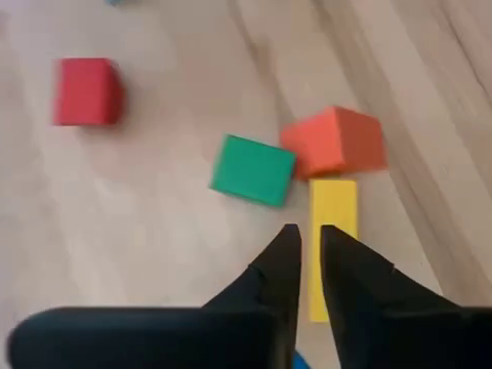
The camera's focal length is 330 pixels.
If the robot picked up the yellow bar at (334, 204), it would carry it to the green block at (252, 171) by moving it to the left in the frame.
Carrying the green block at (252, 171) to the orange wedge at (341, 144) means a horizontal move to the right in the frame.
Considering only the image's vertical axis, the way the orange wedge at (341, 144) lies from the yellow bar at (334, 204) is up.
